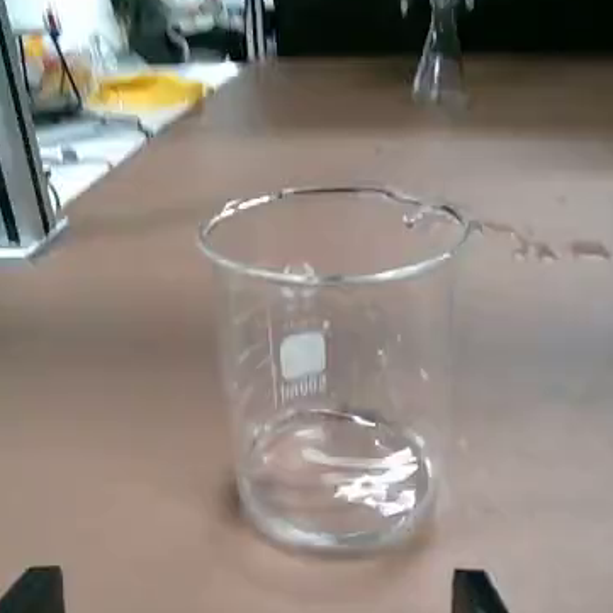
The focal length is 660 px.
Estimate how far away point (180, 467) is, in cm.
30.9
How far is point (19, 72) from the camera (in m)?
0.483
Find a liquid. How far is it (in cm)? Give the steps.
Pixel: (333, 481)
Endpoints: (336, 411), (336, 549)
Apparent span = 549 − 411 = 138 px
Actual span ≈ 6.1 cm
Distance from the camera = focal length × actual span / apparent span = 660 × 6.1 / 138 = 29.2 cm
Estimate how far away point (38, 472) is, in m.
0.309
